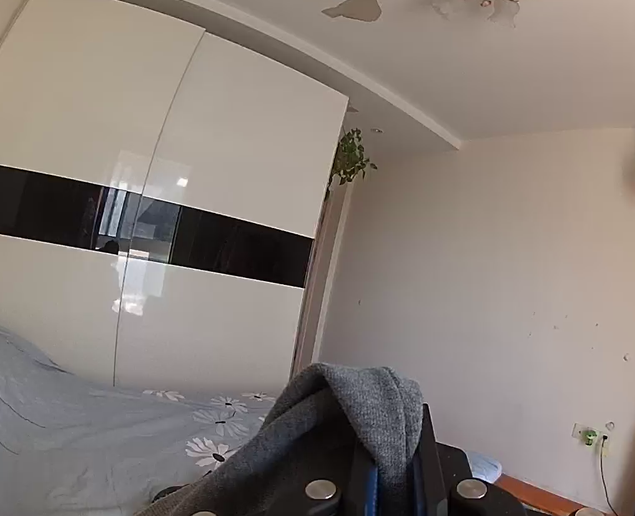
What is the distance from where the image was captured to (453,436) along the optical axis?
236.0 cm

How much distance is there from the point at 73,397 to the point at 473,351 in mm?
2333

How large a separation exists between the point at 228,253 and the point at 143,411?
93.2cm

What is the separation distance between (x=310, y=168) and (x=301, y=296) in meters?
0.725

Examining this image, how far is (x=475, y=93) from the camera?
215.2 cm

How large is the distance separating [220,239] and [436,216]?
1.766m

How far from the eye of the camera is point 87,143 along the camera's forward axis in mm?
1459

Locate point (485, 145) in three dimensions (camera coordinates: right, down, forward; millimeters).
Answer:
(1242, -899, 2658)

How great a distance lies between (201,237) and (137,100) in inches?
29.88

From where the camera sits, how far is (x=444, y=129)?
2.770 m

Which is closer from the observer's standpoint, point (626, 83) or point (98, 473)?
point (98, 473)

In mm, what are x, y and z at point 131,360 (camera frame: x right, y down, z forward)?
(-906, 444, 1633)

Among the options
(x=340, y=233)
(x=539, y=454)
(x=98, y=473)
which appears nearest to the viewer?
(x=98, y=473)

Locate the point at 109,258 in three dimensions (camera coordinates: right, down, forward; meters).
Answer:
(-0.952, -0.027, 1.565)

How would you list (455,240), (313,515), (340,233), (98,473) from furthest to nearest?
(340,233) > (455,240) > (98,473) > (313,515)

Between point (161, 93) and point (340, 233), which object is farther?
point (340, 233)

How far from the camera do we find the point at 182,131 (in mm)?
1722

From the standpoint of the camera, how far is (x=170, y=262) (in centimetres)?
174.5

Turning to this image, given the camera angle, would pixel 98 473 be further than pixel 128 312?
No

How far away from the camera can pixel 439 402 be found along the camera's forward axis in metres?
2.519

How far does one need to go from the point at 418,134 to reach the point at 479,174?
58.1 centimetres

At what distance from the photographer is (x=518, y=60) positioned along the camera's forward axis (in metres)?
1.661

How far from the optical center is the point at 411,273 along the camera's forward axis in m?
3.002
